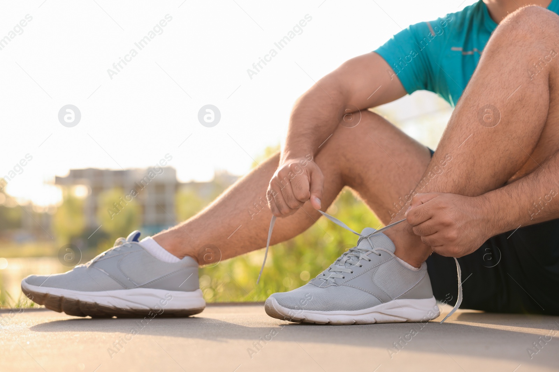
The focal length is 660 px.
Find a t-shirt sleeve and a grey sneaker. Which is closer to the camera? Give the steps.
T-shirt sleeve: pixel (415, 54), depth ~ 126.5 cm
Grey sneaker: pixel (122, 285), depth ~ 111.4 cm
Depths: 111.4 < 126.5
Closer to the camera: grey sneaker
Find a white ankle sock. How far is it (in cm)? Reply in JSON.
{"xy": [158, 250], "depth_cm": 114.3}
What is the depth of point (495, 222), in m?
0.927
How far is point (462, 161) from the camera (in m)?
0.956
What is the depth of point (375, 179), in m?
1.150
